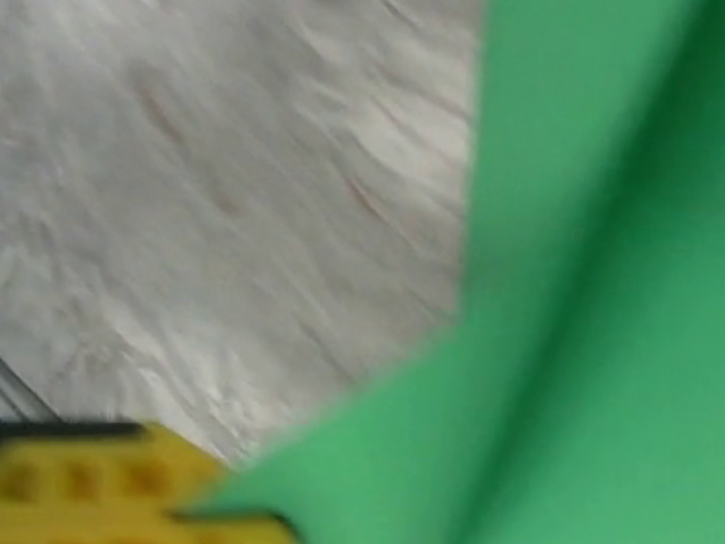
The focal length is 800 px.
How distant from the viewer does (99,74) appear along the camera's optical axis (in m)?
0.437

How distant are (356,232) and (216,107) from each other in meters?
0.106

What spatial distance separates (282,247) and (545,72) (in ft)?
0.443

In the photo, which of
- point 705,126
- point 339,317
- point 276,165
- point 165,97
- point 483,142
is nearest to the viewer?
point 705,126

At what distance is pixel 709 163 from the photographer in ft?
0.502

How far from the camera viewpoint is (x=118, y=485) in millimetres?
174

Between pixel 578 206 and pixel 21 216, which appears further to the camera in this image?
pixel 21 216

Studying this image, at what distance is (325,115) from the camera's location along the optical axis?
26.6 cm

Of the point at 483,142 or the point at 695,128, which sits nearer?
the point at 695,128

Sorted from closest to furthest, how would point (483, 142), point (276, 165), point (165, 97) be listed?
point (483, 142), point (276, 165), point (165, 97)

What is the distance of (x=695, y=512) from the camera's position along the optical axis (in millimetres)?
161

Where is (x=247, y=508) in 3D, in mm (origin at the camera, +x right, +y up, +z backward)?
(-24, -49, -171)

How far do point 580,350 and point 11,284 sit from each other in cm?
53.7

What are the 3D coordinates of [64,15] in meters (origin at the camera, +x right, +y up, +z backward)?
(-0.164, 0.143, -0.475)

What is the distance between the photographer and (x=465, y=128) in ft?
0.696

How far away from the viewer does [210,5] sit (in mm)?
328

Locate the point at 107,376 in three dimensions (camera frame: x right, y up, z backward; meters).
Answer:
(-0.140, -0.059, -0.468)

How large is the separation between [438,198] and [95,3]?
0.941 ft

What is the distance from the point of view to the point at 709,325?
15.5cm

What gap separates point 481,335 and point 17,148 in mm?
463

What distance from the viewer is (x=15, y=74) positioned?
0.566 m

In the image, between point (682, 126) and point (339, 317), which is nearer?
point (682, 126)

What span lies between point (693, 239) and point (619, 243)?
0.019 meters
